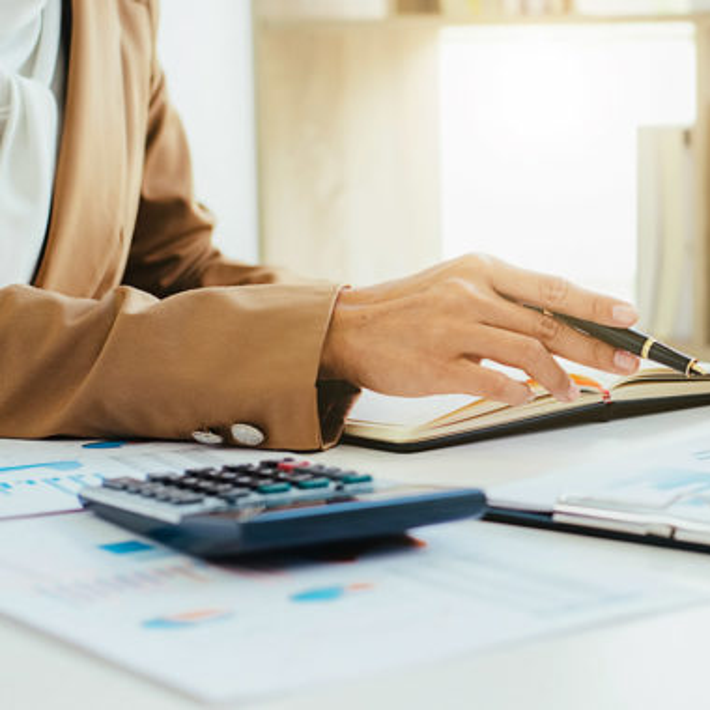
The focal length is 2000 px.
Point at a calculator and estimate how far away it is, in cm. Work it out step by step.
Location: (273, 507)
Opposite edges: (86, 507), (482, 507)
Size in pixels = 482 - 86 = 396 px
Actual size ≈ 17.0 cm
Distance from the camera = focal length * actual size / size in pixels = 2000 * 17.0 / 396 = 85.9 cm
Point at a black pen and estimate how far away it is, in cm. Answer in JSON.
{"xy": [634, 344], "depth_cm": 114.4}
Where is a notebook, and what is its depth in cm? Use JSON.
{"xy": [542, 408], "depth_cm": 118.4}
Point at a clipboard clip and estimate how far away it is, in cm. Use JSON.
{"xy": [673, 522], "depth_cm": 90.1}
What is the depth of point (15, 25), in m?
1.54
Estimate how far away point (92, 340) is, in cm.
117.8
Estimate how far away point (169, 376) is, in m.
1.15
